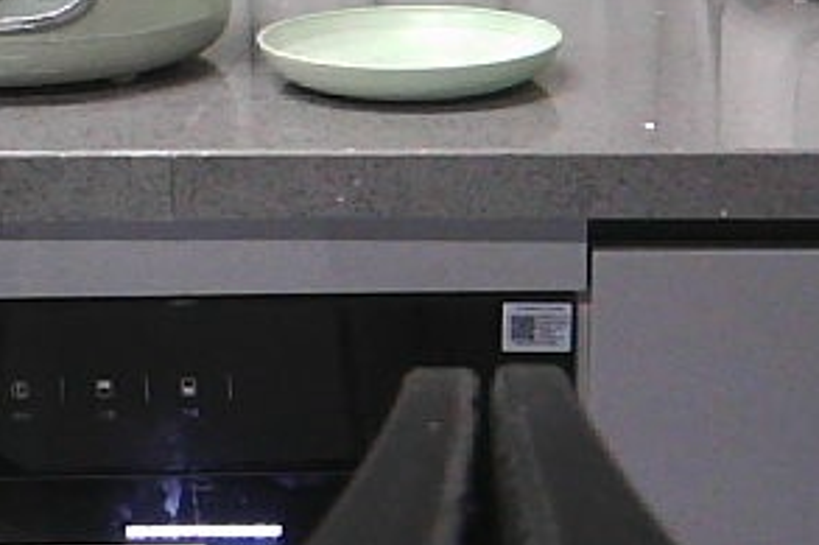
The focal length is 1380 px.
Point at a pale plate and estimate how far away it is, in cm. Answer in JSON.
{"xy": [373, 40], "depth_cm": 95.9}
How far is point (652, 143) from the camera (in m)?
0.760
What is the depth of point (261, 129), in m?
0.784
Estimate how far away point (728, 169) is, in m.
0.749
